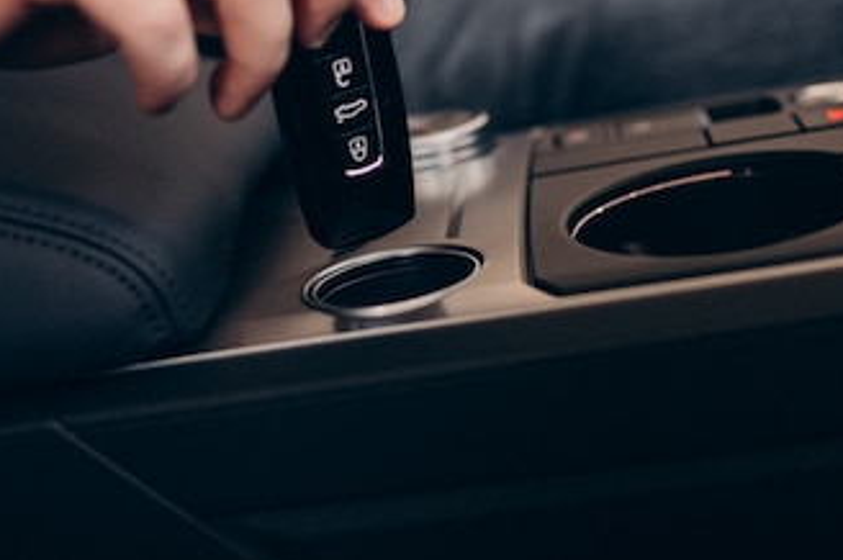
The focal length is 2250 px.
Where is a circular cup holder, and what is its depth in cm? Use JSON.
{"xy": [720, 206], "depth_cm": 65.2}
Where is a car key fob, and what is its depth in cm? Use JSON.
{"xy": [348, 137], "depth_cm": 60.9}
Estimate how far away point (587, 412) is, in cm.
56.7
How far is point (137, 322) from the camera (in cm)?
57.4
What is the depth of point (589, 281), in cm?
58.0
